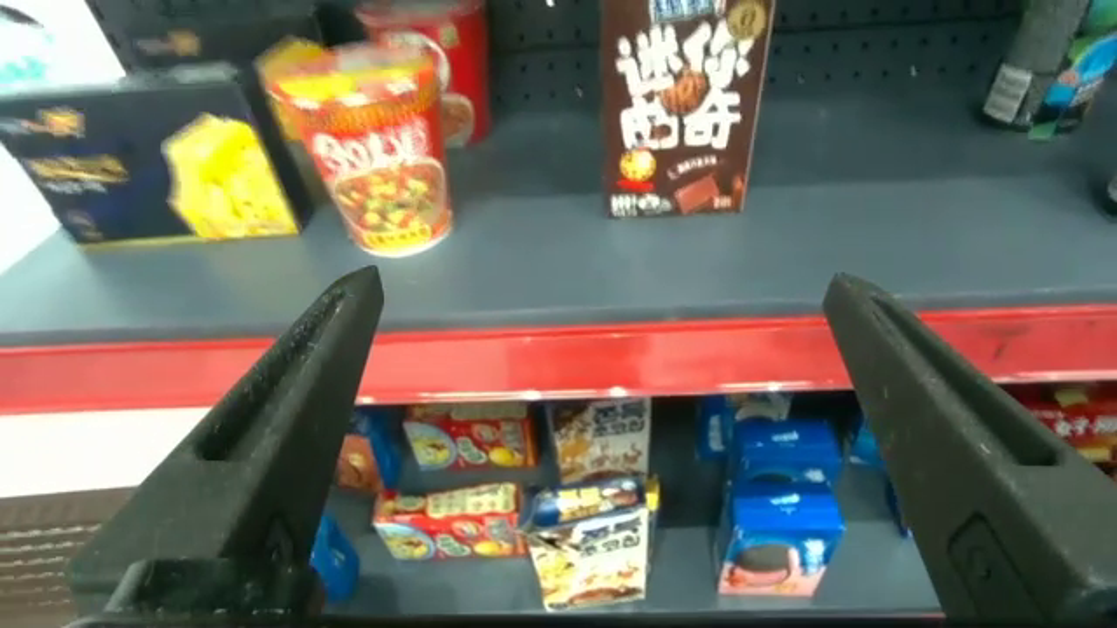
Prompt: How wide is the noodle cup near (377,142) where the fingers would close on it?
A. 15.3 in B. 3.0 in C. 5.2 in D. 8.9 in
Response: B

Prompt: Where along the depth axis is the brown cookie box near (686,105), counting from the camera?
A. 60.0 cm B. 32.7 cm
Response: B

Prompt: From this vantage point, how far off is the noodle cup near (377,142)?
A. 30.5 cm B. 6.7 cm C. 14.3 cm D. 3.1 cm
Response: A

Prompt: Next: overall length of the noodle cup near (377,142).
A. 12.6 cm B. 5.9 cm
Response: A

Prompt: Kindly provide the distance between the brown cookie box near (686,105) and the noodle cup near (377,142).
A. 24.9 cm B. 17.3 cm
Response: B

